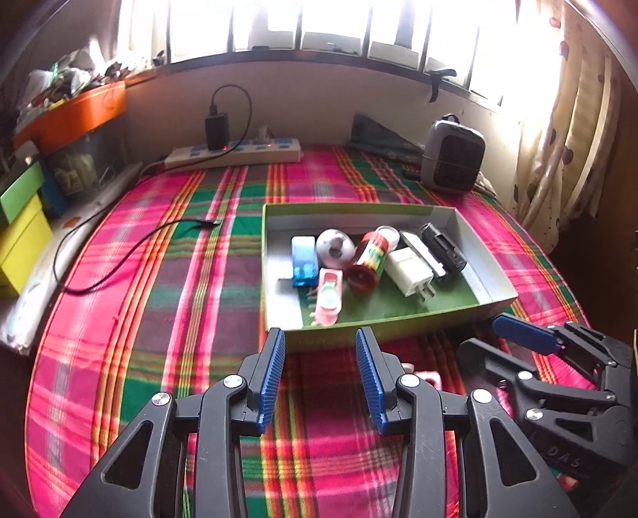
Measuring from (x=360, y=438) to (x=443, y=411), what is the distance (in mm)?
97

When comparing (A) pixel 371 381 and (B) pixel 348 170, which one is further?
(B) pixel 348 170

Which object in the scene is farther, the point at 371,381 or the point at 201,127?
the point at 201,127

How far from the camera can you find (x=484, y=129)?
18.72 inches

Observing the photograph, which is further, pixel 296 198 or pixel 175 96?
pixel 175 96

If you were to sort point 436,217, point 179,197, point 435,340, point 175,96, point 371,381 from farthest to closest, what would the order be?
point 175,96
point 179,197
point 436,217
point 435,340
point 371,381

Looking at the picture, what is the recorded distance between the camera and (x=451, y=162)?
35.1cm

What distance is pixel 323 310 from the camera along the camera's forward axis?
0.584ft

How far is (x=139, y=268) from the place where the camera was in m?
0.215

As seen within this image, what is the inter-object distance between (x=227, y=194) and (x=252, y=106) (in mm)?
252

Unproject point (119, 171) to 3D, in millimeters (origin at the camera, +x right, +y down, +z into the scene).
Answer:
(-452, -226, 389)

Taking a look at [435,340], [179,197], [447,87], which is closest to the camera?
[435,340]

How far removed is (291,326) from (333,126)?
0.464m

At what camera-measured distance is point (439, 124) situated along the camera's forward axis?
324mm

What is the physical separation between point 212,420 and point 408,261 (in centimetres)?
20.9

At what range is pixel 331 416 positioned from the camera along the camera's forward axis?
145mm

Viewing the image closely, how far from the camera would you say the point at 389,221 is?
0.283 m

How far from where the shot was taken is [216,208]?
0.296 metres

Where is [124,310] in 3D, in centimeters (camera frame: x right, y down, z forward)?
(-18.5, 3.8, 17.9)

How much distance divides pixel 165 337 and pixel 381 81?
0.582 metres

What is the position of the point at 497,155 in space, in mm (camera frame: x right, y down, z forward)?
(536, -343, 529)

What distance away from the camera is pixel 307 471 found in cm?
11.7

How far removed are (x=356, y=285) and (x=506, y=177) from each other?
0.741 metres
